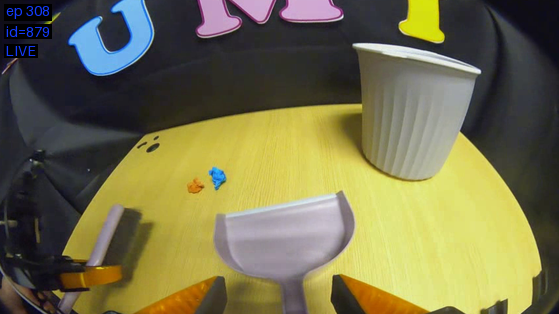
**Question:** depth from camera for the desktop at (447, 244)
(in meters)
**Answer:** About 0.214 m

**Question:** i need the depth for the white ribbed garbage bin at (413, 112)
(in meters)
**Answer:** About 0.258 m

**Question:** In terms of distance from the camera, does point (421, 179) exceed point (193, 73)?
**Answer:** No

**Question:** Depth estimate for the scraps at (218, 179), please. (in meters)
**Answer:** About 0.395 m

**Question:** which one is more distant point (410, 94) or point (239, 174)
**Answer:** Point (239, 174)

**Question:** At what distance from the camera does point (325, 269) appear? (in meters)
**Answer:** About 0.225 m

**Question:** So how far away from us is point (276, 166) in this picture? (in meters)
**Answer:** About 0.430 m

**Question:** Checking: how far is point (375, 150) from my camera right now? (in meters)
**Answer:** About 0.360 m

